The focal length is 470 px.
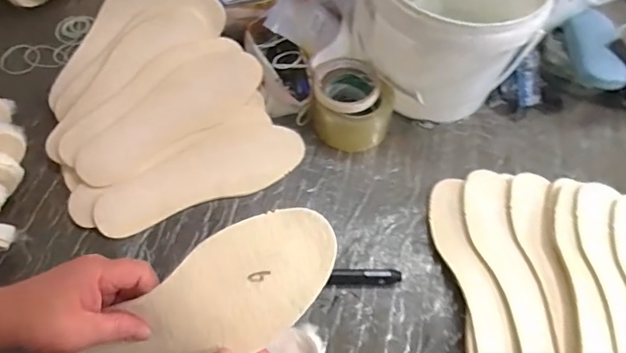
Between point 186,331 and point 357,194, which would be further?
point 357,194

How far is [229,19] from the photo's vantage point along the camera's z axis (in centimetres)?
67.7

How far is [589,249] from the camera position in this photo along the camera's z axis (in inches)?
21.56

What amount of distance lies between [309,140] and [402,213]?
16.7 cm

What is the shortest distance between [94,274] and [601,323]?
0.497m

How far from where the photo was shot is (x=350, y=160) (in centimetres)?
64.7

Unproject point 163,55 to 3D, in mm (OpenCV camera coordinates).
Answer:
(-211, -171, 646)

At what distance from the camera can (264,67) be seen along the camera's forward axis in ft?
2.142

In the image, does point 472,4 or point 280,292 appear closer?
point 280,292

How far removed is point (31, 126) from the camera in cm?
64.5

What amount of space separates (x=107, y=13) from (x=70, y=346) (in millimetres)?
485

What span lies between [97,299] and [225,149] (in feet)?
0.965

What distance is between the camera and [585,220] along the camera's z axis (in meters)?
0.561

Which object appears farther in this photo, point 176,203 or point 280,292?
point 176,203

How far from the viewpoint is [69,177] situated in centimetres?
59.5

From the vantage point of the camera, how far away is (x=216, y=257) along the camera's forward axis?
377mm

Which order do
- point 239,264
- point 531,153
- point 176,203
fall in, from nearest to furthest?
point 239,264, point 176,203, point 531,153

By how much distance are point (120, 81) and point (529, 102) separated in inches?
22.50

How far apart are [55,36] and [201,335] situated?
0.590 metres

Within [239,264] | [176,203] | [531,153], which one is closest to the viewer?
[239,264]

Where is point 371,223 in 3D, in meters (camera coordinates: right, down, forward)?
(0.073, 0.058, 0.600)

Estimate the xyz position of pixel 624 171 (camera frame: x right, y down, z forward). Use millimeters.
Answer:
(419, -8, 648)

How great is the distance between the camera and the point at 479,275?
54.8 cm
